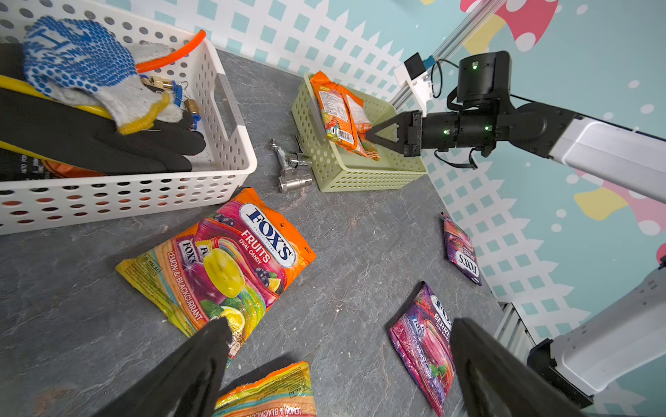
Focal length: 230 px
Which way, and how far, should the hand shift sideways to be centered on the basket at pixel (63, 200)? left by 21.6 centimeters
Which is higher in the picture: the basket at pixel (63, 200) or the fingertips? the basket at pixel (63, 200)
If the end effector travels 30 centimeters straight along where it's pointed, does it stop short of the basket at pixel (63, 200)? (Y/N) N
